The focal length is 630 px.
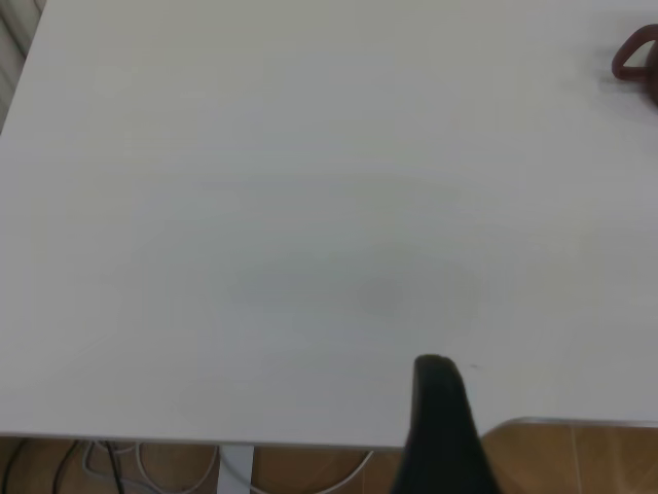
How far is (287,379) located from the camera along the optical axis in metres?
0.454

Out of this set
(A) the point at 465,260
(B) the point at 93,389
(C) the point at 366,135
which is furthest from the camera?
(C) the point at 366,135

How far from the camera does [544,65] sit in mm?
585

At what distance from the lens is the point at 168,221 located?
512mm

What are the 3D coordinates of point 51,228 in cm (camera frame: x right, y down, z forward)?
(-22.7, -2.1, 50.9)

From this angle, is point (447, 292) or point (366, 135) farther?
point (366, 135)

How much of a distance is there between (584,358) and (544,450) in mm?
735

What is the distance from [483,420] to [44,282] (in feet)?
1.122

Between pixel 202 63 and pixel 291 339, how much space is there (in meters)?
0.283

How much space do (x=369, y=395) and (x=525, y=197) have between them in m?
0.212

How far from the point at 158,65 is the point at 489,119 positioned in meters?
0.305

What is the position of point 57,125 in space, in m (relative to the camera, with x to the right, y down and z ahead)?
(-0.243, -0.113, 0.555)

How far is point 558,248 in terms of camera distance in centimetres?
49.9

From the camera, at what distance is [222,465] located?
1.102 meters

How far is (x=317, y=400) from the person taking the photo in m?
0.447

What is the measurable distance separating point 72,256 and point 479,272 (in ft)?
1.045

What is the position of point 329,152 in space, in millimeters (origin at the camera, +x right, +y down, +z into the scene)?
(-6, -88, 543)

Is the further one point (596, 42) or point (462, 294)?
point (596, 42)

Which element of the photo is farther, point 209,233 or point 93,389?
point 209,233

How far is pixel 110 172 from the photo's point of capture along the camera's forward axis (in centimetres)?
53.3

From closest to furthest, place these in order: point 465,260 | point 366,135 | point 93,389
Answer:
1. point 93,389
2. point 465,260
3. point 366,135

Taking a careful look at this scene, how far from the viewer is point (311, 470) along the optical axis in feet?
3.629

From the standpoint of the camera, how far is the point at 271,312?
0.477m
